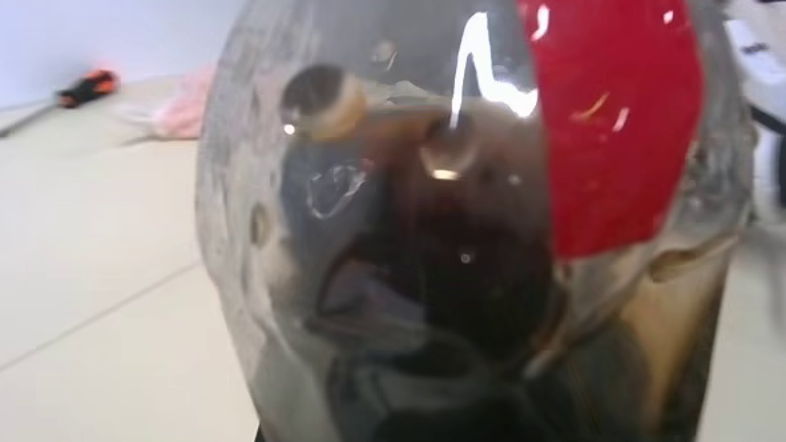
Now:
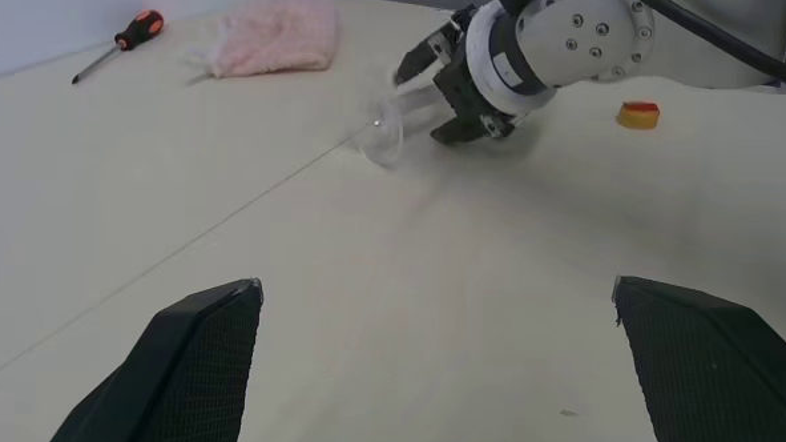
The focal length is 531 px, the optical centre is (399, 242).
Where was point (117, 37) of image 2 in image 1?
[62, 94]
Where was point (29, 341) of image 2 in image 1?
out of view
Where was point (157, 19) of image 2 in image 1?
[107, 79]
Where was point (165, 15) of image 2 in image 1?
[122, 75]
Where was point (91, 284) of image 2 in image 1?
out of view
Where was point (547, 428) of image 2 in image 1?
out of view
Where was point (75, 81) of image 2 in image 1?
out of view
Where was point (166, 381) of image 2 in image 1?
on the gripper
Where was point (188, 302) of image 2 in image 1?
on the gripper
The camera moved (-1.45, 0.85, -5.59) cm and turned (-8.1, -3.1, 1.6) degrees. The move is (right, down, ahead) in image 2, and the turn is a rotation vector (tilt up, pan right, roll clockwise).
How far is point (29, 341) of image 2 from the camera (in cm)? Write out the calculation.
Same point in image 1: out of view, so can't triangulate
Depth ≈ 26.9 cm
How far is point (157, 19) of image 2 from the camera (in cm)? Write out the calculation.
Same point in image 1: (107, 79)
Lens distortion: small
Without the rotation = (107, 79) rotated by (8.1, 3.1, -1.6) degrees = (123, 7)
Shift in x = 123 − 157 = -34 px
Pixels from centre = 123 − 399 = -276 px
Depth = (focal length × move right − pixels from centre × move ahead) ÷ shift = (531 × (-1.45) − (-276) × (-5.59)) ÷ (-34) = (-769.95 − 1542.84) ÷ (-34) = -2312.79 ÷ (-34) = 68.0 cm
